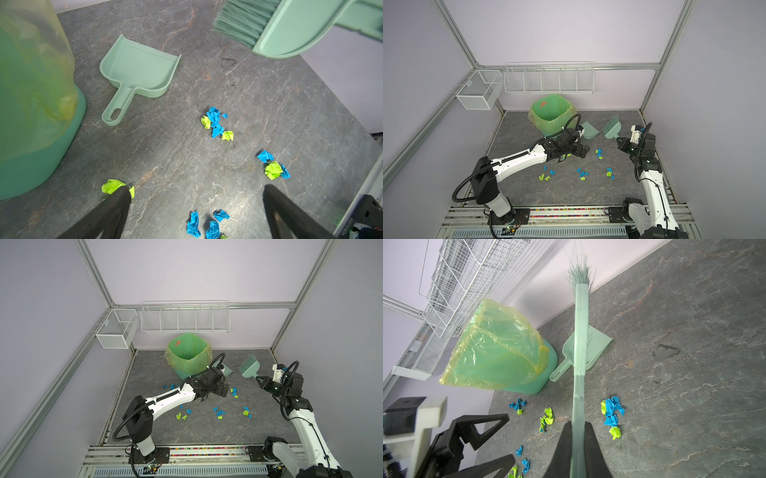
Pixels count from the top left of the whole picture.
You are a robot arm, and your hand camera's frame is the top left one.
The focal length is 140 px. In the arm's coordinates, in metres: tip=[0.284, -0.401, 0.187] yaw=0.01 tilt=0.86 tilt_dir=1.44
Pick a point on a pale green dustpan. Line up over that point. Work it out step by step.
Pale green dustpan: pixel (139, 68)
Going straight down, the gripper lands at: (176, 183)
Offset right in the picture ≈ -0.096 m
Offset up in the picture ≈ 0.225 m
Picture right, in the arm's axes = (cos(yaw), sin(yaw)) = (cos(0.01), sin(0.01)) = (1.000, 0.010)
Picture up, in the arm's axes = (-sin(yaw), cos(yaw)) = (-0.010, 1.000)
Move = offset right × picture right + offset up × picture up = -0.096 × (1.000, 0.010) + 0.225 × (-0.010, 1.000) = (-0.098, 0.224) m
Goal = tip + move = (0.284, -0.401) + (-0.098, 0.224) = (0.186, -0.177) m
Length of the move = √((-0.098)² + 0.224²) = 0.244 m
Lined up before the move (within 0.02 m)? 0.244 ≥ 0.02, so no
